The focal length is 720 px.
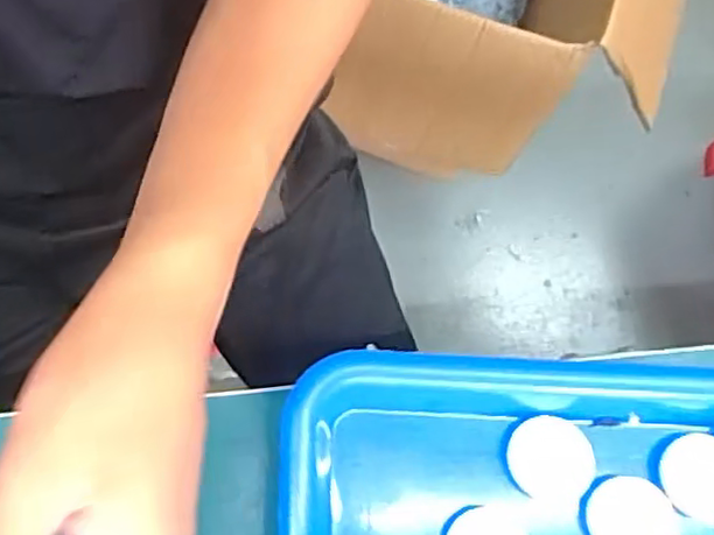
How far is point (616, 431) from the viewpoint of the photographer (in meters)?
0.313

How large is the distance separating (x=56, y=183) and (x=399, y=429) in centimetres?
27.0

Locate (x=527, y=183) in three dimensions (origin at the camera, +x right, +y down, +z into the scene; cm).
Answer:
(25.0, -13.4, 117.2)

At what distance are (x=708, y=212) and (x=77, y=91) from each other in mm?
1095

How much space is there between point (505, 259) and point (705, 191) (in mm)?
347

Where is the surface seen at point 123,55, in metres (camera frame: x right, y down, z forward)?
(-0.114, -0.103, 0.330)

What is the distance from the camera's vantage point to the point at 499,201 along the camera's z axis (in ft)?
3.758

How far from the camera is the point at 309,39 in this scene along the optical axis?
31.2 cm

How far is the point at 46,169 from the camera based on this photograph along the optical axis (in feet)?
1.390

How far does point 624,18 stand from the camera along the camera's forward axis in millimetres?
766

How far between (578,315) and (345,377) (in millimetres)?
910

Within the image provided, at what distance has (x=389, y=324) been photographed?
53.3 cm

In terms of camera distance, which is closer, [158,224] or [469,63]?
[158,224]

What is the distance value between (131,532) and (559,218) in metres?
1.030

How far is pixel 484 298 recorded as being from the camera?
3.653 feet

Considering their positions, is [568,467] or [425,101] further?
[425,101]

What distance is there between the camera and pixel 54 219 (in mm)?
440

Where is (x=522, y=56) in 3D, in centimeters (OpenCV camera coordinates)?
(15.6, -21.2, 74.9)

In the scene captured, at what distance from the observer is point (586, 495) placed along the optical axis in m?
0.308

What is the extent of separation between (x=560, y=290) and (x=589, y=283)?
0.051 meters

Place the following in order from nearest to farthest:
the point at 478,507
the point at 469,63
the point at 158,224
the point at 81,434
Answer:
1. the point at 81,434
2. the point at 158,224
3. the point at 478,507
4. the point at 469,63

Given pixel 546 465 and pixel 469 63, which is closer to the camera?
pixel 546 465

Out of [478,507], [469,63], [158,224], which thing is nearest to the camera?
[158,224]
